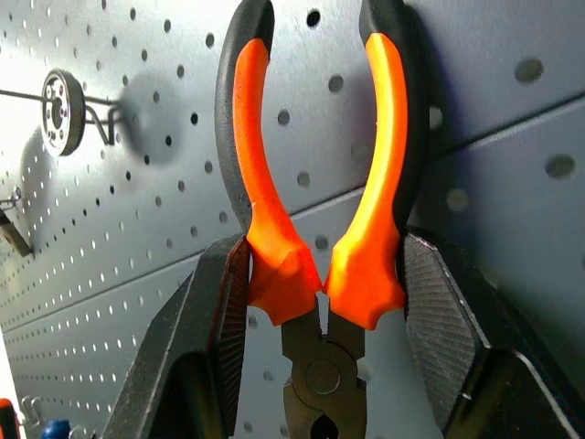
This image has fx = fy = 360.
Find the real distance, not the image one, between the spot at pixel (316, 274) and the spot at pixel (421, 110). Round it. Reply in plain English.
That's roughly 0.05 metres.
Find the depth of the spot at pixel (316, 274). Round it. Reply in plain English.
I'd estimate 0.09 metres.
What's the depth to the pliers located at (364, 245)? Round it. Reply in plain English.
The pliers located at (364, 245) sits about 0.09 metres away.
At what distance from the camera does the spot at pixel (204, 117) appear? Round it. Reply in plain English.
About 0.16 metres.
